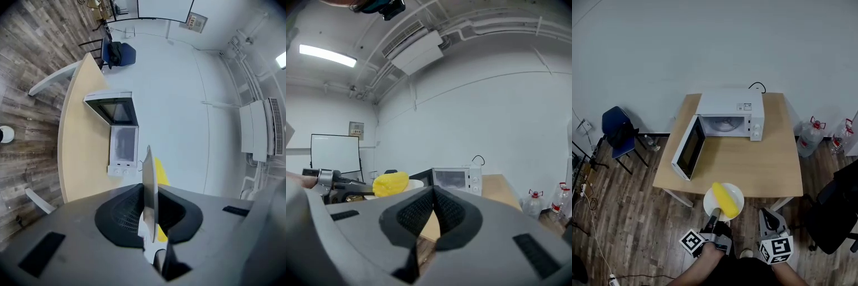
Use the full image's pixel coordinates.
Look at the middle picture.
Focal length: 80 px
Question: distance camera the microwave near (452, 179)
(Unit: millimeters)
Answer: 632

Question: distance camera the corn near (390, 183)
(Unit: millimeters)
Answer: 191

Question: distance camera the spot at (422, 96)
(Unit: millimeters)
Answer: 1505

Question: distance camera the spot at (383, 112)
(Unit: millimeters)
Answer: 2292

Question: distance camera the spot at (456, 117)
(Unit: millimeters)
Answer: 1130

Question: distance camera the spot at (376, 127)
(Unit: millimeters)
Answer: 2446

